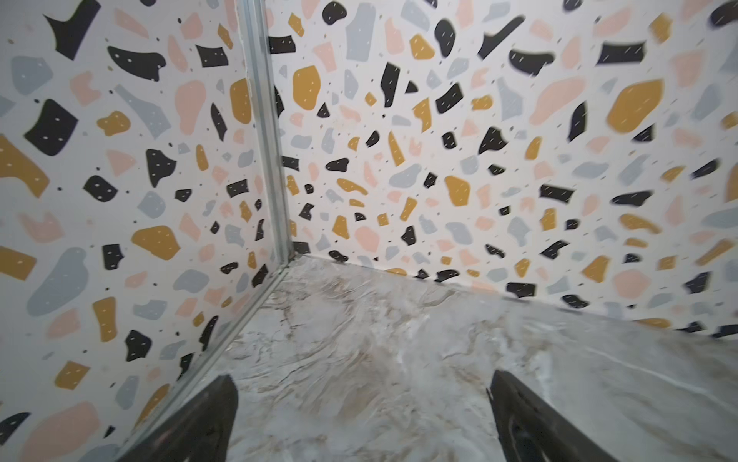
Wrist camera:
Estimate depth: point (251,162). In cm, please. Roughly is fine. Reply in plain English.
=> In camera coordinates, point (251,162) has a depth of 47 cm.
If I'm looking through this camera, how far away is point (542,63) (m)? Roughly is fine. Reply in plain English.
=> Point (542,63) lies at roughly 0.36 m from the camera.
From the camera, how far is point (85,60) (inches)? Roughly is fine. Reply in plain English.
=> The camera sees point (85,60) at a depth of 10 in.
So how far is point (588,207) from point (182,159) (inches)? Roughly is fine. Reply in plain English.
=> From point (588,207) to point (182,159) it is 25 in.
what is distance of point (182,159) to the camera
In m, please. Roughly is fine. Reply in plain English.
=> From the lens, point (182,159) is about 0.35 m away.
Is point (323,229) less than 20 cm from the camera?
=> No
